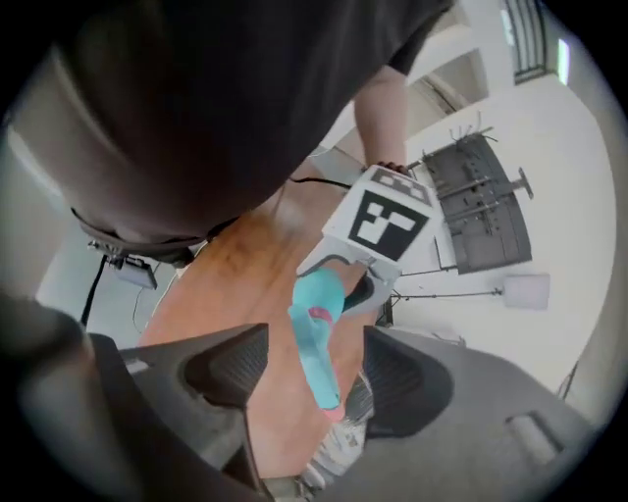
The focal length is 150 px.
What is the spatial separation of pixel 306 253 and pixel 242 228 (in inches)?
7.06

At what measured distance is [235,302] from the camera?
0.915 ft

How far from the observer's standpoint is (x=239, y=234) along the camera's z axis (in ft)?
1.040

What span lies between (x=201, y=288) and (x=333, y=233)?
0.914 ft

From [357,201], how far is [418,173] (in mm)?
1748

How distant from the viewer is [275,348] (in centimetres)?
29.8

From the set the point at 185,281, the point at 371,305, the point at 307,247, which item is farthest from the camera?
the point at 307,247

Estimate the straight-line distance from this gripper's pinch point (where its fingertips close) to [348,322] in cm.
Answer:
39.4

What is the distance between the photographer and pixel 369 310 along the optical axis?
202 mm

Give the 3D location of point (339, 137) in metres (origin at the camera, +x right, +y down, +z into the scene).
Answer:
(0.280, -1.412, 1.566)

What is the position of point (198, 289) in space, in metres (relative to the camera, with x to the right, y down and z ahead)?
(-0.230, 0.075, 0.241)

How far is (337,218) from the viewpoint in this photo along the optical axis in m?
0.128

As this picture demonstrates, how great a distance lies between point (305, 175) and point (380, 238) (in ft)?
1.444

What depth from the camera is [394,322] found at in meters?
1.524

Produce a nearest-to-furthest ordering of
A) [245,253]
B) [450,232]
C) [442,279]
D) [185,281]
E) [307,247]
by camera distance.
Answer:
[185,281], [245,253], [307,247], [450,232], [442,279]

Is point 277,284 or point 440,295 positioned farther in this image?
point 440,295

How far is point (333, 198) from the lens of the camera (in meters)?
0.534

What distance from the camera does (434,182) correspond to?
1057 millimetres

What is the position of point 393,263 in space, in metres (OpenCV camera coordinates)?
(0.070, 0.011, 0.124)

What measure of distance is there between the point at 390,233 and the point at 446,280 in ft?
4.970

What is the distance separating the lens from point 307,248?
0.419 metres

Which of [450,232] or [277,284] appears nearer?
[277,284]

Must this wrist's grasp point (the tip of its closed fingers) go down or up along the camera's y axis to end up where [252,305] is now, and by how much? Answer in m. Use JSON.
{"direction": "down", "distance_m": 0.064}

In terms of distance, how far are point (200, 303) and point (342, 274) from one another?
0.393 m

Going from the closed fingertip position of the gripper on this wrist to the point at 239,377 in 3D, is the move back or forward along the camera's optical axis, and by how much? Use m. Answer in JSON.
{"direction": "back", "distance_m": 0.047}

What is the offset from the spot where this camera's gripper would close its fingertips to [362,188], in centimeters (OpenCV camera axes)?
(3.9, -9.7, -0.9)

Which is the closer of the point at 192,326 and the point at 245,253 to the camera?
the point at 192,326
